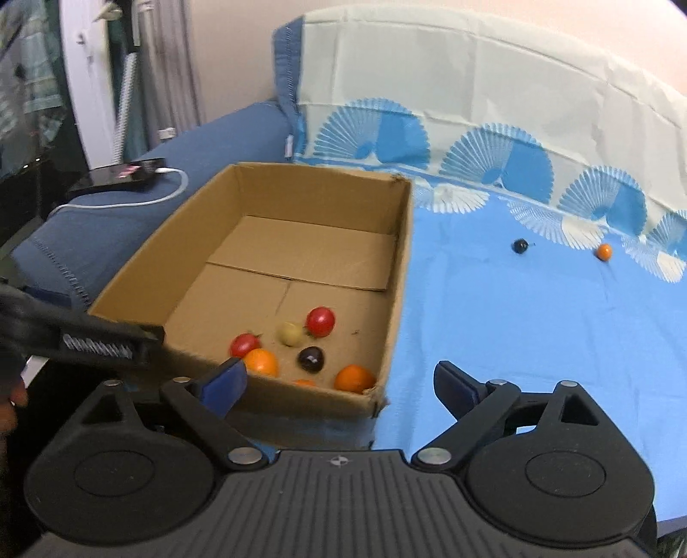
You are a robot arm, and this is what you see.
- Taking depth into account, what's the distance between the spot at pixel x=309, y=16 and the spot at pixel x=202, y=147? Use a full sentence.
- The actual distance between the spot at pixel x=309, y=16 and the spot at pixel x=202, y=147 is close to 0.441 metres.
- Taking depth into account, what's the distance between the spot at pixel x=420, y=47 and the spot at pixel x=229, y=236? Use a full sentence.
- The actual distance between the spot at pixel x=420, y=47 and the spot at pixel x=229, y=236 is close to 0.562 metres.
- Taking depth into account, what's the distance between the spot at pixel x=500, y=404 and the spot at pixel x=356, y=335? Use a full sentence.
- The actual distance between the spot at pixel x=500, y=404 and the spot at pixel x=356, y=335 is close to 0.287 metres.
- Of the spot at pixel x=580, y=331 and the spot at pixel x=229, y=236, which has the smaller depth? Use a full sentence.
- Comparing the spot at pixel x=580, y=331 and the spot at pixel x=229, y=236, the smaller distance from the camera belongs to the spot at pixel x=580, y=331.
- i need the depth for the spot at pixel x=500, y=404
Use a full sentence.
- The picture puts the spot at pixel x=500, y=404 at a depth of 0.076 metres.
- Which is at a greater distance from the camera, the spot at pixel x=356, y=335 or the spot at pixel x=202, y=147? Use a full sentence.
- Of the spot at pixel x=356, y=335 and the spot at pixel x=202, y=147, the one farther from the camera is the spot at pixel x=202, y=147.
